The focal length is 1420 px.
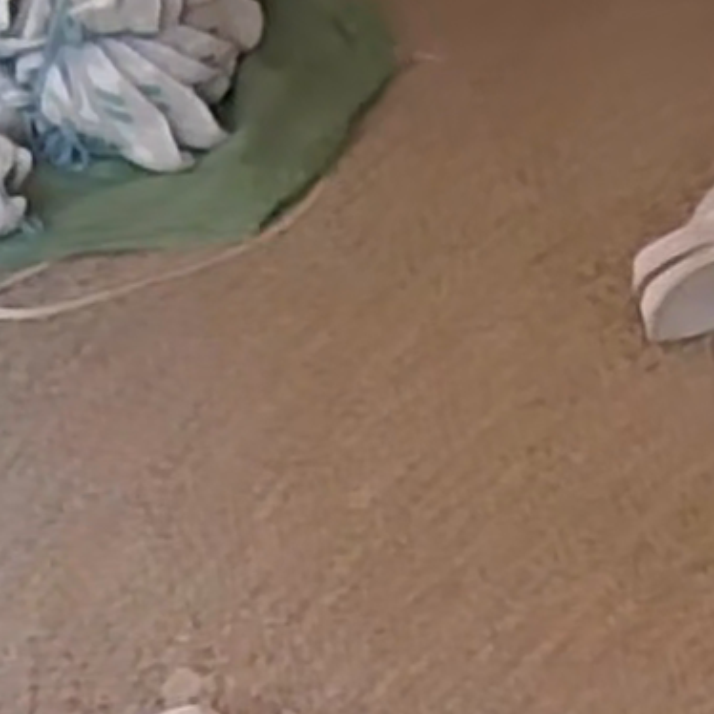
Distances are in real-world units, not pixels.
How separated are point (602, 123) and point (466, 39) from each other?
292 millimetres

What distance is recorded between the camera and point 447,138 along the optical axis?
1.702 metres

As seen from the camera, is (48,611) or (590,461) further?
(590,461)

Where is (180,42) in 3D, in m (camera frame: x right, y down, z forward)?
(-0.201, -0.357, 1.623)

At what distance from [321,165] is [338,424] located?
416 millimetres

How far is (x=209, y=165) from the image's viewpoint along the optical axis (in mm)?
1634

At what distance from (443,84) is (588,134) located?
7.60 inches

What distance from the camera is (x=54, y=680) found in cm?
110.8

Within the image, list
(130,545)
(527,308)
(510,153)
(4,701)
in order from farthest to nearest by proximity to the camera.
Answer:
1. (510,153)
2. (527,308)
3. (130,545)
4. (4,701)

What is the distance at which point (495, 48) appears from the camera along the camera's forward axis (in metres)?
1.922

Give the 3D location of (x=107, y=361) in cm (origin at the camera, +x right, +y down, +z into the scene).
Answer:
(-24.3, 0.5, 138.2)

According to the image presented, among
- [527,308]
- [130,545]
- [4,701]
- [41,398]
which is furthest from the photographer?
[527,308]

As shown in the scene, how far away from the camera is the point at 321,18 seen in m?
1.901

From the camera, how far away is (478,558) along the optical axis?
3.960 ft

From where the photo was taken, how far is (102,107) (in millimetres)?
1582

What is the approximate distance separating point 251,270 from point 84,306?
17.8 centimetres

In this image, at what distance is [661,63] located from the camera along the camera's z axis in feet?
6.251

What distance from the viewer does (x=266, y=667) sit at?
3.666 ft

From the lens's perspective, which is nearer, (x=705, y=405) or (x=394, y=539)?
(x=394, y=539)

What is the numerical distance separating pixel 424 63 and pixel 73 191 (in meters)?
0.489

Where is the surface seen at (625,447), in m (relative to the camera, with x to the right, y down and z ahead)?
(0.245, 0.083, 1.306)

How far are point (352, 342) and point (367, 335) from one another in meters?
0.021

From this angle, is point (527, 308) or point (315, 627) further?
point (527, 308)
